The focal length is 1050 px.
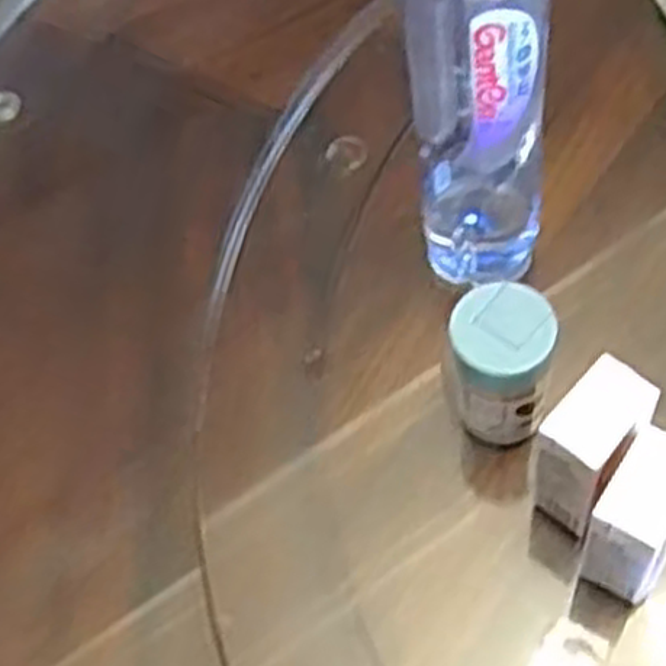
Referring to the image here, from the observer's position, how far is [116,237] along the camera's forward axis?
0.735 meters

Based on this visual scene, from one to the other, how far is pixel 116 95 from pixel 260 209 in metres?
0.205

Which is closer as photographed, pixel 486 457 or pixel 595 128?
pixel 486 457

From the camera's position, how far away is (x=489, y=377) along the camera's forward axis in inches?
19.35

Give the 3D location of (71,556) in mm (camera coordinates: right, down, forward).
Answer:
(-151, 132, 631)

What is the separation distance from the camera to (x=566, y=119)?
2.098ft

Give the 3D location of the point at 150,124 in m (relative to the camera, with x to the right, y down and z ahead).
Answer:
(-0.122, -0.141, 0.781)

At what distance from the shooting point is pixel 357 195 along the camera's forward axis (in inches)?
25.39

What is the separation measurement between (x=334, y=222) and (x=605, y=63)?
0.657 feet

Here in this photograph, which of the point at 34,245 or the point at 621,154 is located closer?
the point at 621,154

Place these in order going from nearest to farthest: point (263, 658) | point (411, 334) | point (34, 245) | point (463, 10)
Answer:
1. point (463, 10)
2. point (263, 658)
3. point (411, 334)
4. point (34, 245)

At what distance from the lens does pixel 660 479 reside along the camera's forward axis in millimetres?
433

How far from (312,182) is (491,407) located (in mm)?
213

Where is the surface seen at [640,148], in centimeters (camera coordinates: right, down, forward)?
(18.5, -11.1, 62.9)

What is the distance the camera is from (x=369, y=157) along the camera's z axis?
0.656 meters

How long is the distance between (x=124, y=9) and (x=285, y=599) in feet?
1.627

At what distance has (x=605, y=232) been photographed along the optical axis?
1.969 ft

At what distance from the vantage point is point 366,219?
635 millimetres

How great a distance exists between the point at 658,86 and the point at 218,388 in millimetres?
328

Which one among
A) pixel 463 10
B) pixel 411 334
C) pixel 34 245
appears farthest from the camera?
pixel 34 245

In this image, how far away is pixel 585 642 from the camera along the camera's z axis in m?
1.689

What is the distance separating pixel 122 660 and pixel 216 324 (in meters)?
0.199
